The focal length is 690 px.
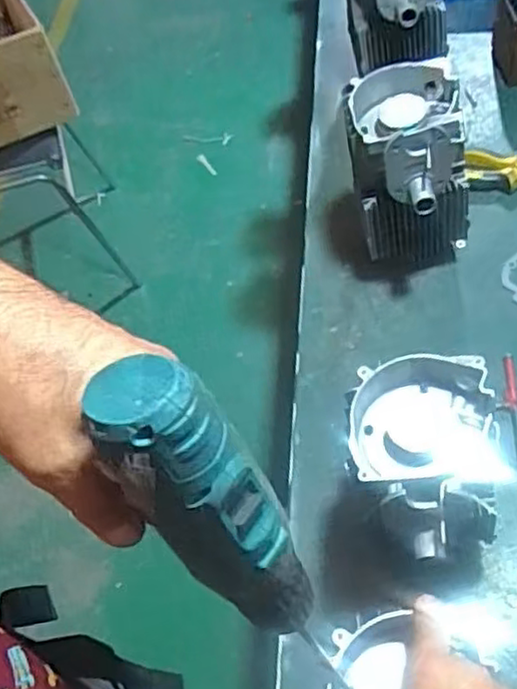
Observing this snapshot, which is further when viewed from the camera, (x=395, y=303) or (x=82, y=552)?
(x=82, y=552)

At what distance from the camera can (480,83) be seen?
105.9cm

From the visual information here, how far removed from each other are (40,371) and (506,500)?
532mm

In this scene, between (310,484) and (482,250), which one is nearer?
(310,484)

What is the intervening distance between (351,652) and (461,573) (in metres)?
0.236

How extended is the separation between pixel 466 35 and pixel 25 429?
109.1 centimetres

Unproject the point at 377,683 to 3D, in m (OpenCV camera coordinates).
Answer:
(0.083, 0.240, 0.458)

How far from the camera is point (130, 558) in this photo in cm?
147.8

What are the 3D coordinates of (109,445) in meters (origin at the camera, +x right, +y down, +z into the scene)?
(-0.054, 0.039, 0.264)

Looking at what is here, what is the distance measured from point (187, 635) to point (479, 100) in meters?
1.096

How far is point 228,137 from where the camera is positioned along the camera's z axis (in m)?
2.270

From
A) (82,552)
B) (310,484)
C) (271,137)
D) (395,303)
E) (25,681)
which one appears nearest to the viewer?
(25,681)

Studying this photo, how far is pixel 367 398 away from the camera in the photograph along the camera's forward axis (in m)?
0.577

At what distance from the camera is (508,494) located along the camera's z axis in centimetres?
68.2

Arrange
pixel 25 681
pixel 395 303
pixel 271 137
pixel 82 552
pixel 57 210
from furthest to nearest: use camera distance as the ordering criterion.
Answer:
1. pixel 271 137
2. pixel 57 210
3. pixel 82 552
4. pixel 395 303
5. pixel 25 681

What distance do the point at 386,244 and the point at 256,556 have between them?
602mm

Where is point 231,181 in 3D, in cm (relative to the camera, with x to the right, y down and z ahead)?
(-7.1, -47.2, 217.9)

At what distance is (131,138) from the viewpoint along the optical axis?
2.266 m

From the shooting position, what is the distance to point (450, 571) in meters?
0.660

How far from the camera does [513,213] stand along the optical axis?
91.7 cm

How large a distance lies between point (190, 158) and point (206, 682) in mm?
1523

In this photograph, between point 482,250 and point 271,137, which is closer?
point 482,250

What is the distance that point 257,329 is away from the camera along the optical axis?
5.942ft
